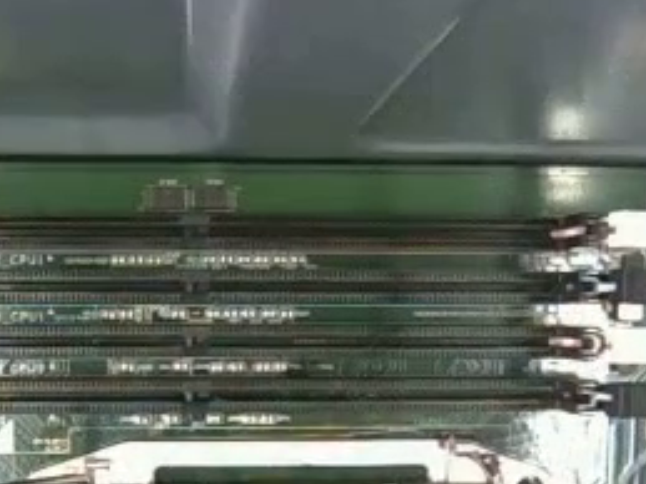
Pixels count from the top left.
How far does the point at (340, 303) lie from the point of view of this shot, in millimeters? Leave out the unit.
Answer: 192
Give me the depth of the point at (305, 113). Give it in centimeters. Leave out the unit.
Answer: 15.8
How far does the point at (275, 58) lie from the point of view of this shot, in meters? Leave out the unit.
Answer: 0.127
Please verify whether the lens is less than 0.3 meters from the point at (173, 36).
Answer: Yes
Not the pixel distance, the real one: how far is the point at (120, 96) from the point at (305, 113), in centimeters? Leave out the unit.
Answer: 2.9
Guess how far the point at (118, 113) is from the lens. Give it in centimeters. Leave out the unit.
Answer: 16.8
